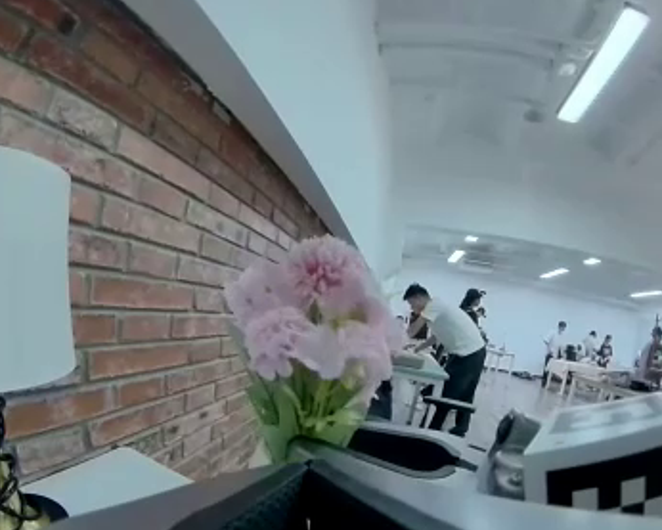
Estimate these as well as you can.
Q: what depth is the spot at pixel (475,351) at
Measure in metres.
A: 2.259 m
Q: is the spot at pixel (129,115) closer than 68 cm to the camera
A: Yep
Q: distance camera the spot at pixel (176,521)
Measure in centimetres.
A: 5.0 cm
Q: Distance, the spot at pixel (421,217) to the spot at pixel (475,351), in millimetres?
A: 1584 mm
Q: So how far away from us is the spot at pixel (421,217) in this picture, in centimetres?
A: 322.1 cm
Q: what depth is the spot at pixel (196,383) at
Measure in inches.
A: 22.6 in
